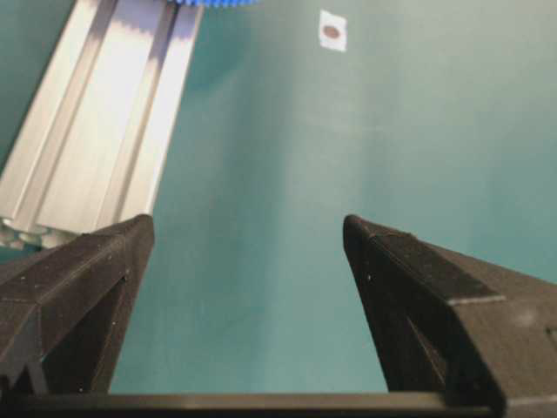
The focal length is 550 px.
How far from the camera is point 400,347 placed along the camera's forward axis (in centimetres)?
13.1

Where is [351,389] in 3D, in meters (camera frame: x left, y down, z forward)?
(-0.038, 0.084, 0.253)

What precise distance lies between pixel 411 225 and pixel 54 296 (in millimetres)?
242

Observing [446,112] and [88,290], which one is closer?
[88,290]

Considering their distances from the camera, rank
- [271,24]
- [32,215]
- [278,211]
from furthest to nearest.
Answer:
[271,24]
[278,211]
[32,215]

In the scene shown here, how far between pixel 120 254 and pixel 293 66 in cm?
24.2

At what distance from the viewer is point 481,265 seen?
116 millimetres

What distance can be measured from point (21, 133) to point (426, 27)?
291 millimetres

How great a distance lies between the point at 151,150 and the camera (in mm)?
269

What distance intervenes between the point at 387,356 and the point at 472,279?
0.036m

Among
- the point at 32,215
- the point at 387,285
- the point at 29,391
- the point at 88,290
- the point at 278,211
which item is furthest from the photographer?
the point at 278,211

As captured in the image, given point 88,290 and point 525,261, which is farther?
point 525,261

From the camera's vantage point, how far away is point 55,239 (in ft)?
0.797

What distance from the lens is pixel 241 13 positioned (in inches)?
14.08

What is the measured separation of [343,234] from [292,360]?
0.106 metres

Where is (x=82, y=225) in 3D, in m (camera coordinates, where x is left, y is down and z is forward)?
(0.082, 0.009, 0.243)

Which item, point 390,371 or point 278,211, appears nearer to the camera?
point 390,371

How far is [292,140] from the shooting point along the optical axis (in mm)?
316

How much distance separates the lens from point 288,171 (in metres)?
0.304

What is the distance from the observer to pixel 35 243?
0.241 m

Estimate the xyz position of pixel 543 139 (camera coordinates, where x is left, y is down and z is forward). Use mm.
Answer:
(-187, -45, 376)

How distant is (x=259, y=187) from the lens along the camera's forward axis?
11.57 inches
